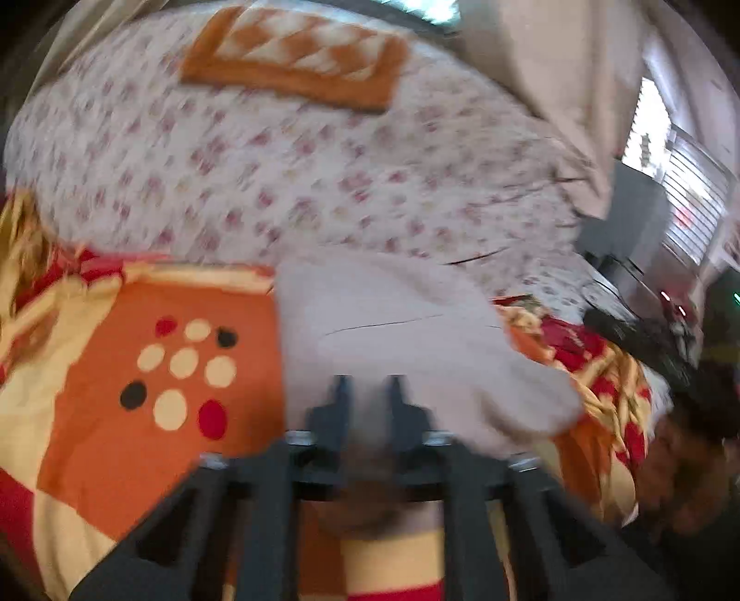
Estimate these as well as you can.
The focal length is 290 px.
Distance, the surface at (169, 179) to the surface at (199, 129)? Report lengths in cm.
approx. 9.6 cm

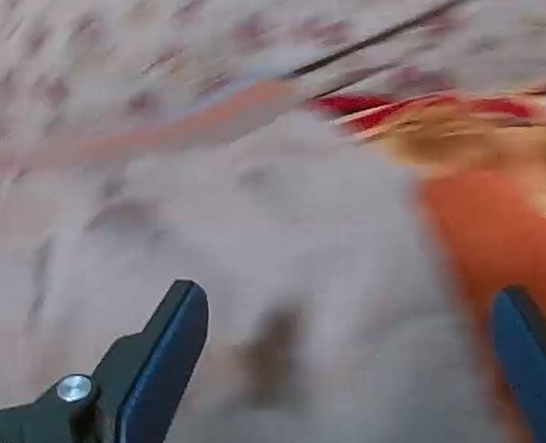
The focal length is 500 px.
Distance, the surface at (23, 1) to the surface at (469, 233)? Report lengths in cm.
approx. 45.5 cm

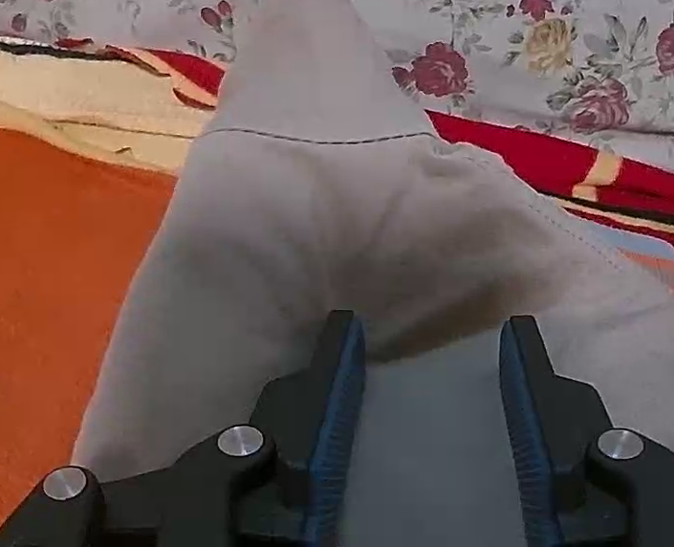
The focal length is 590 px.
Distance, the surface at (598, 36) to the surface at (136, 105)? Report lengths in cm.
approx. 19.9 cm

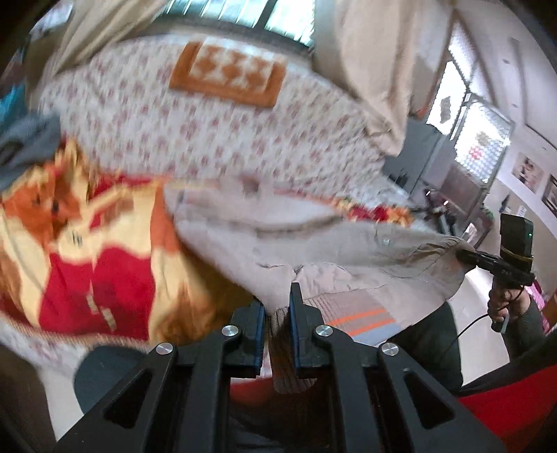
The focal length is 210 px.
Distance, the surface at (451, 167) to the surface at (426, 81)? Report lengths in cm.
approx. 78.6 cm

